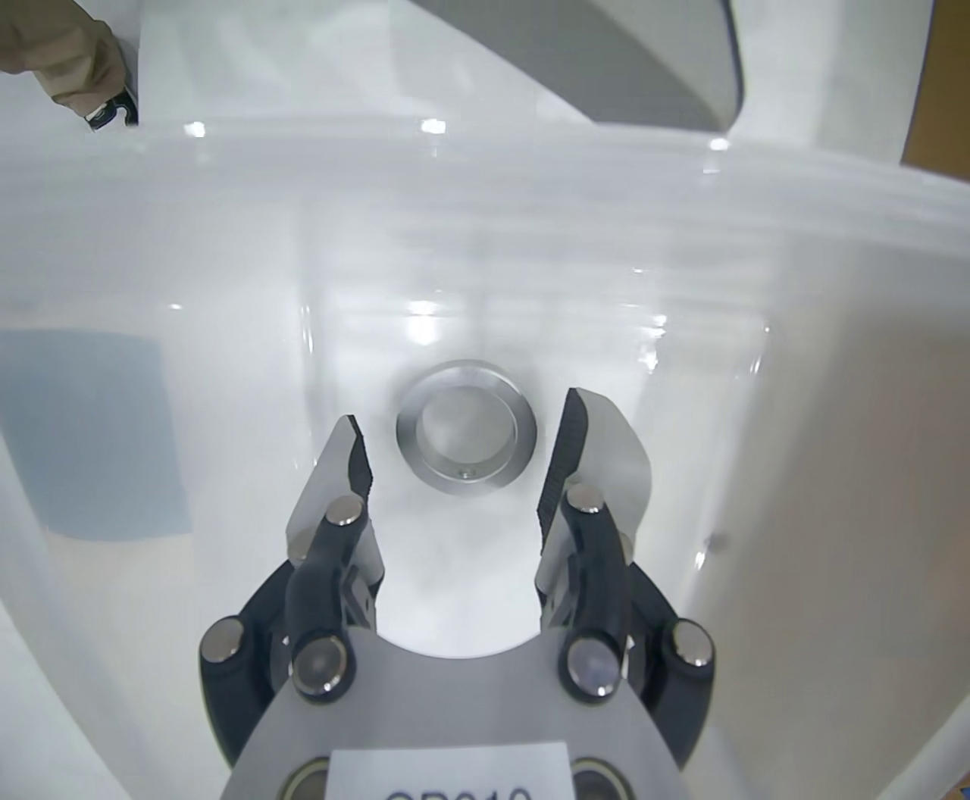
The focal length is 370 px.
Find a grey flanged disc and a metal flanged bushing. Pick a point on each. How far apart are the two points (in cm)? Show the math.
Grey flanged disc: at (452, 476), depth ≈ 14.0 cm
Metal flanged bushing: at (466, 423), depth ≈ 14.0 cm
Offset in the image plane ≈ 2.1 cm
Depth offset = 14.0 − 14.0 = 0.0 cm
Straight-line distance = √(offset in the image plane² + depth offset²) = √(2.1² + 0.0²) = 2.1 cm
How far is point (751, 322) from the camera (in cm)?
13.1
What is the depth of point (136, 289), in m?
0.127
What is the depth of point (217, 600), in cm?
17.6
